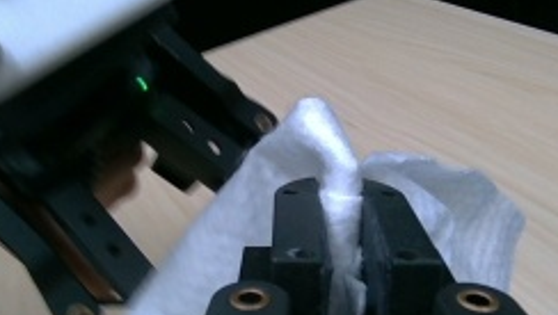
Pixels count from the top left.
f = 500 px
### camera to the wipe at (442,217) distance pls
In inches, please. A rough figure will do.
4 inches

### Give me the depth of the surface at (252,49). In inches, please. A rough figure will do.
22 inches

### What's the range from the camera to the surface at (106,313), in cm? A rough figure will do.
13 centimeters

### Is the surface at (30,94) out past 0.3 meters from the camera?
no

